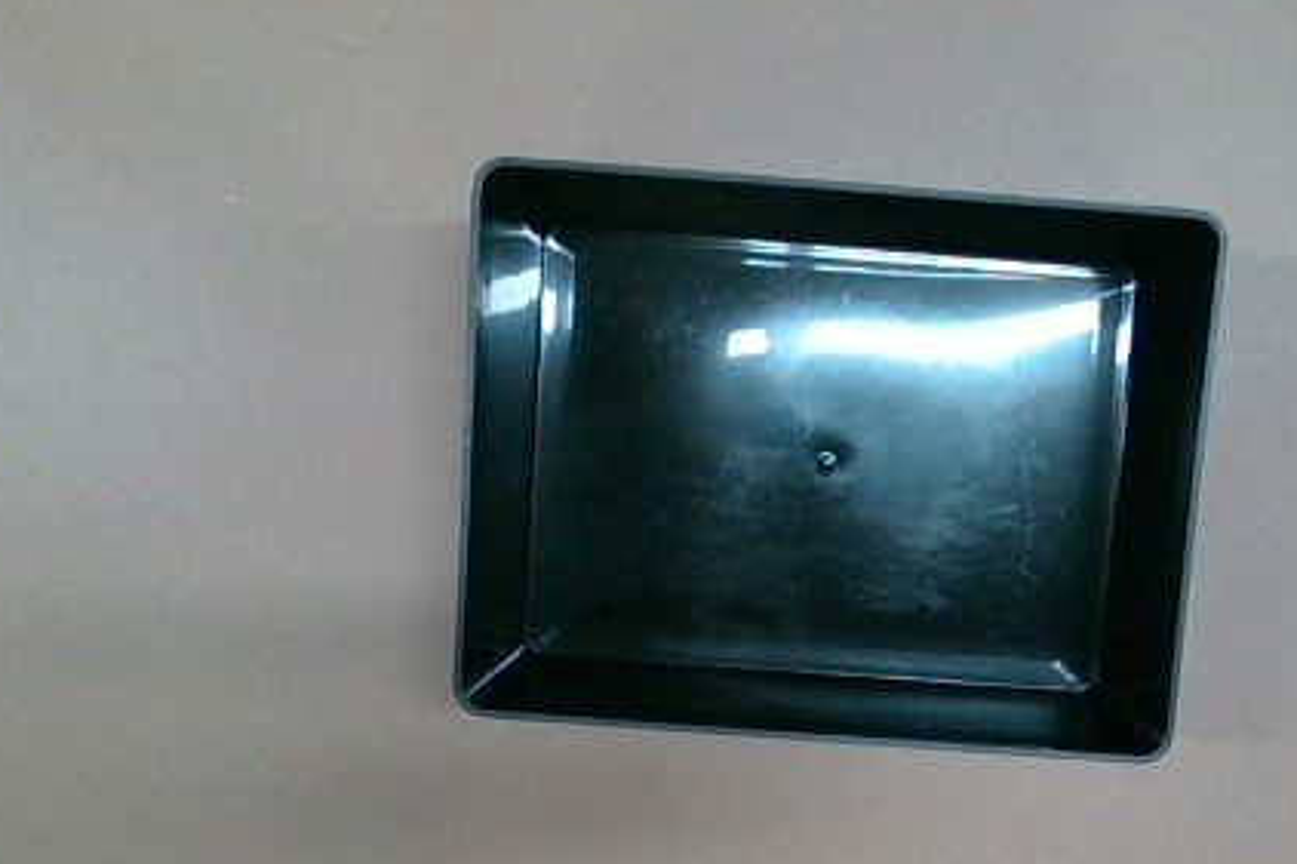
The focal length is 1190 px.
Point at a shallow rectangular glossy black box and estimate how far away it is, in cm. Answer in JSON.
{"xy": [834, 459], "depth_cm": 61.5}
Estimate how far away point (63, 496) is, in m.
0.619
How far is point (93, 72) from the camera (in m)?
0.591
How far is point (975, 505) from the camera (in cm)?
61.7
